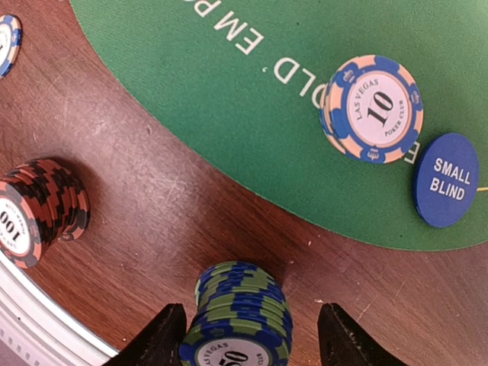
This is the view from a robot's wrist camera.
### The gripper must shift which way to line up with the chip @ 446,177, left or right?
right

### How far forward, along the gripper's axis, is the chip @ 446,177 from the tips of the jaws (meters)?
0.031

